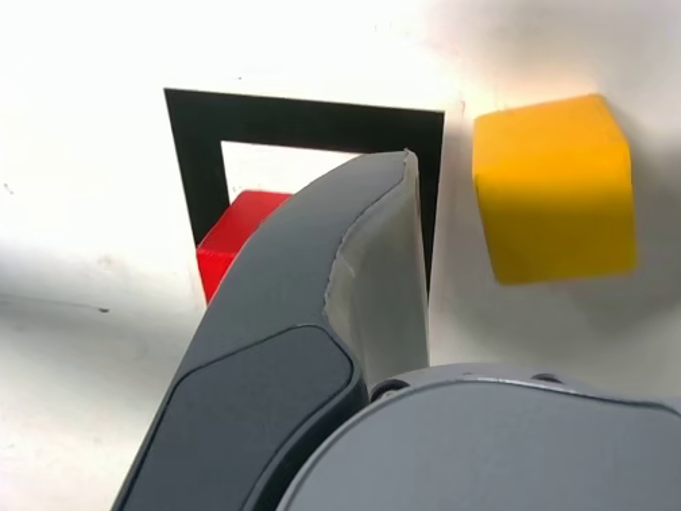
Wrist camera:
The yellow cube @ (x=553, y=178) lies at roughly 13.8 cm from the camera.
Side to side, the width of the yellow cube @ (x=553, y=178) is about 3.9 cm.
